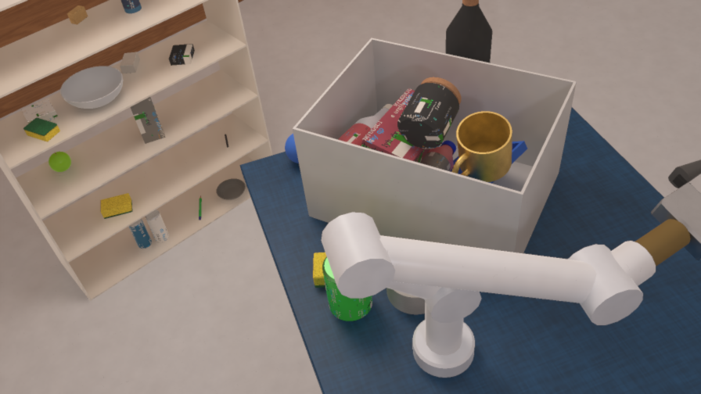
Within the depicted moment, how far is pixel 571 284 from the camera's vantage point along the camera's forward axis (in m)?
0.837

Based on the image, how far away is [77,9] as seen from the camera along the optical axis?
6.486ft

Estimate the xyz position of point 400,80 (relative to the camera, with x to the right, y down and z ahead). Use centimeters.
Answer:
(10.2, -23.6, 132.3)

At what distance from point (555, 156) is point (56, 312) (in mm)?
1859

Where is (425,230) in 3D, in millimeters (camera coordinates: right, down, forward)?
(129, 57, 1129)

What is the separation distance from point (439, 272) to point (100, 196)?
1.876 metres

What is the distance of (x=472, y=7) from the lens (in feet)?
3.944

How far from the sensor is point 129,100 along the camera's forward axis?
2053 mm

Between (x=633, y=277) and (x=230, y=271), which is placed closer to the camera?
(x=633, y=277)

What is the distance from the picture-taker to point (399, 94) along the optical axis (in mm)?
1353

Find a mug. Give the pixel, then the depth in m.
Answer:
[483,139], 1.179 m

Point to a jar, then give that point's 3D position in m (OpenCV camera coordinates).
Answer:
(429, 112), at (0.133, -0.141, 1.099)

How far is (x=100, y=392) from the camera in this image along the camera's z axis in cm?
206.9

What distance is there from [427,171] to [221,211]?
65.93 inches

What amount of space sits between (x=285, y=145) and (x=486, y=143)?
1.360 feet

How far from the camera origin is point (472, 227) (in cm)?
106.5

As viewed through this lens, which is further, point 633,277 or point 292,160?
point 292,160

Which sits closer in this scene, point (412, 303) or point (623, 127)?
point (412, 303)

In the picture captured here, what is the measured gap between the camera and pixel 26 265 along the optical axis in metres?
2.471
